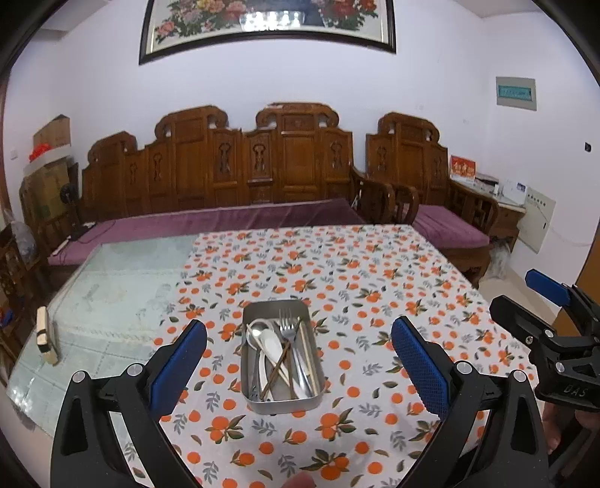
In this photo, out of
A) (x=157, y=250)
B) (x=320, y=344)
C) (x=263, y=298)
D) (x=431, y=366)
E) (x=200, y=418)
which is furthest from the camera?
(x=157, y=250)

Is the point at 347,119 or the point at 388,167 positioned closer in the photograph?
the point at 347,119

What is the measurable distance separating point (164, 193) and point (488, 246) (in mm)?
2076

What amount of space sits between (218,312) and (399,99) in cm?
167.5

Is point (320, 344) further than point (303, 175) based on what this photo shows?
No

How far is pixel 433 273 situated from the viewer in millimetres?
599

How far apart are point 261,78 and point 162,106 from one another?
68.5 cm

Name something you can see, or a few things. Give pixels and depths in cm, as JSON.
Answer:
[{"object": "metal tray", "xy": [282, 402], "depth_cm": 26.6}, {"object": "orange-print cloth", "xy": [337, 270], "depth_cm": 61.4}, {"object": "desk", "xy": [375, 285], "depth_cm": 55.7}, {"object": "fork", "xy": [288, 326], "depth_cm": 44.4}]

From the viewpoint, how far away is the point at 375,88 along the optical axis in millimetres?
1192

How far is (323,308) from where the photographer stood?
494 millimetres

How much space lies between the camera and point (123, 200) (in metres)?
1.263

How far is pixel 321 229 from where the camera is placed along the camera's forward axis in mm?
827

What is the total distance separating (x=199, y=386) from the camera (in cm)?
31.9

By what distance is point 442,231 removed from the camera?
40.73 inches

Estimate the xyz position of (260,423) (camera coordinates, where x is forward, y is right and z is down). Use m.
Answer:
(0.274, -0.058, 0.251)

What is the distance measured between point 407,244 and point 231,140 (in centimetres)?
116.5

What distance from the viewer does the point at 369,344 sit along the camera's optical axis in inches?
16.00

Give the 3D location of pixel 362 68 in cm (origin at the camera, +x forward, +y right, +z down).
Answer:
(111.8, 41.9, -123.8)
